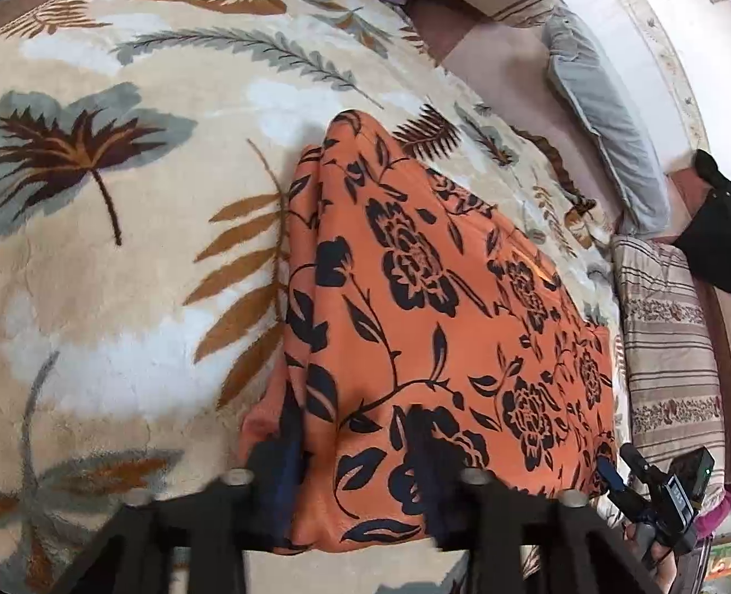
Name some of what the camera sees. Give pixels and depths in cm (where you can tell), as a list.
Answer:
- grey pillow (603, 115): 45.2 cm
- black cloth (724, 236)
- beige leaf-patterned blanket (79, 290): 10.1 cm

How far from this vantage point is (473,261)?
248 mm

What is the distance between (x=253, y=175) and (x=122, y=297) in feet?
0.33

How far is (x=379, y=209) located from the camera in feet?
0.61

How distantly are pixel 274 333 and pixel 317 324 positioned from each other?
34mm

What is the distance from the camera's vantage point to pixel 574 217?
61.1 cm

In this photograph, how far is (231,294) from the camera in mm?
145

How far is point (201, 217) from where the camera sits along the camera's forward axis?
0.15 metres

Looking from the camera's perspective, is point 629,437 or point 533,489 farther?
point 629,437

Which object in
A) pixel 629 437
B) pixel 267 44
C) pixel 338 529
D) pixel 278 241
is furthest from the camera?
pixel 629 437

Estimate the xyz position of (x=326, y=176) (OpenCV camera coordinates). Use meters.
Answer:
(-0.020, -0.064, 0.167)

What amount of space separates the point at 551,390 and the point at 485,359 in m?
0.11

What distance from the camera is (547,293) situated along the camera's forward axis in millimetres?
331

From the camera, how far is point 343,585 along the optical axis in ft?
0.42

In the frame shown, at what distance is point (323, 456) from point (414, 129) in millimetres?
323

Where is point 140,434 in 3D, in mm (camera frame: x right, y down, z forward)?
(-87, 51, 100)

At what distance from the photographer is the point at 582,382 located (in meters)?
0.33

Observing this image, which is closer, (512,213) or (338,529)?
(338,529)
